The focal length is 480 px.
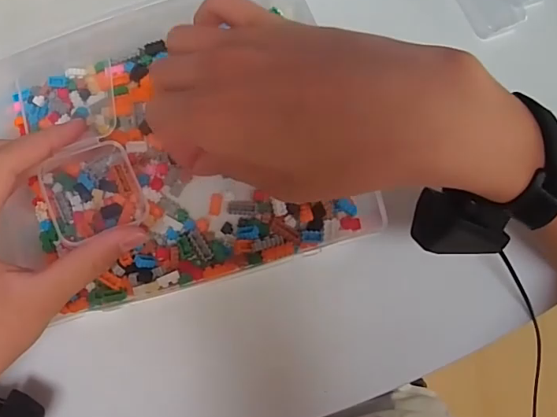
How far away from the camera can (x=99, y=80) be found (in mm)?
317

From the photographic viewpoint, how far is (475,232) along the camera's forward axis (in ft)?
0.845

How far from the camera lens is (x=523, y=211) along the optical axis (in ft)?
0.759

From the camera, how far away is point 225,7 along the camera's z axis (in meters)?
0.234

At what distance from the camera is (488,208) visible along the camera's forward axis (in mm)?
256

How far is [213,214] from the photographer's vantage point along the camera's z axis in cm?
32.1

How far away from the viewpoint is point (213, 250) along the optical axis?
30.9 centimetres

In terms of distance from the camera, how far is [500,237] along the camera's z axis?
0.273 metres
